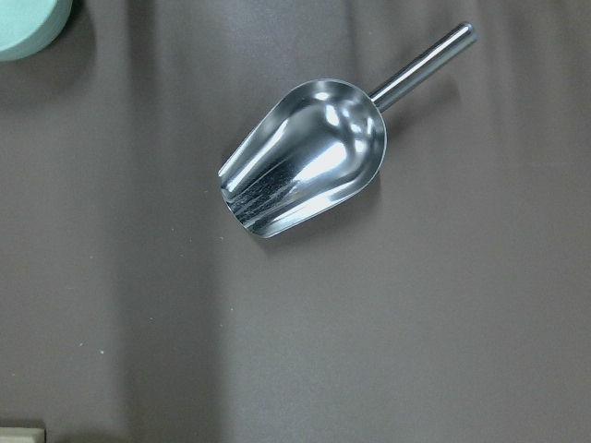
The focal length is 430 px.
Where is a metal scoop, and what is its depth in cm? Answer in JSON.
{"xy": [317, 149], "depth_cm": 35.6}
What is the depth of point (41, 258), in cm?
37.4
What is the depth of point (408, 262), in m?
0.377
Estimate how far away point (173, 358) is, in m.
0.372
